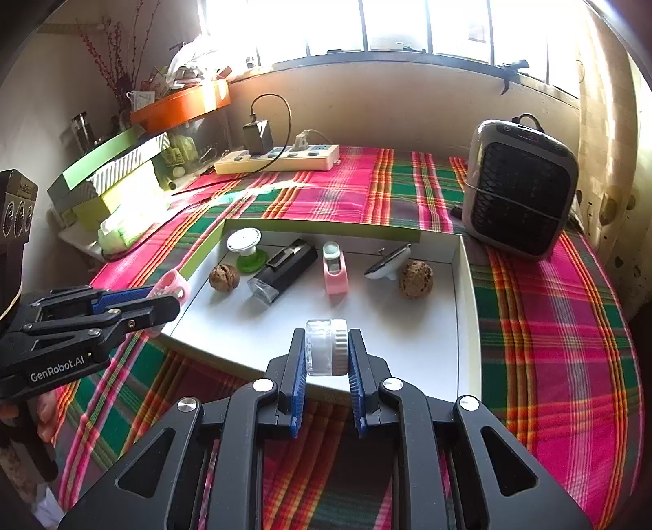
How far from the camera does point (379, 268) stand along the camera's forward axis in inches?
7.53

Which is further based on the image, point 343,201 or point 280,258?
point 343,201

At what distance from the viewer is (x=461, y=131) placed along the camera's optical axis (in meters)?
0.42

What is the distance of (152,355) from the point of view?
0.18 meters

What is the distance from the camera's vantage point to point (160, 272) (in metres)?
0.27

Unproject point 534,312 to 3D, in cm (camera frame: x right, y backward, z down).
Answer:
(19.2, -16.8, 3.6)

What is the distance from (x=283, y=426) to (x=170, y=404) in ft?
0.49

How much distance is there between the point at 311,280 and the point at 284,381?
0.15 m

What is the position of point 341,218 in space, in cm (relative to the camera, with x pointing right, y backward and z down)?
(2.1, -29.3, -6.5)

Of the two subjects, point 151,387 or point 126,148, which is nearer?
point 151,387

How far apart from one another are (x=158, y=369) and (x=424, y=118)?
0.62m

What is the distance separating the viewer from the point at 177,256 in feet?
0.93

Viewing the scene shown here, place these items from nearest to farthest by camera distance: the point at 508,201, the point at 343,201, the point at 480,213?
the point at 508,201 < the point at 480,213 < the point at 343,201

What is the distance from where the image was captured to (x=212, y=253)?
244mm

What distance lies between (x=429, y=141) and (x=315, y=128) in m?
0.27

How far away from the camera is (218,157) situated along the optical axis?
22.58 inches

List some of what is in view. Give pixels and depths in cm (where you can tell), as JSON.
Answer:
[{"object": "small clear jar", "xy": [327, 347]}, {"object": "white tray", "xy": [463, 326], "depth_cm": 16.1}, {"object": "pink nail clipper", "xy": [336, 269], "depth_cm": 20.6}]

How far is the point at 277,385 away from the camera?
0.266 ft
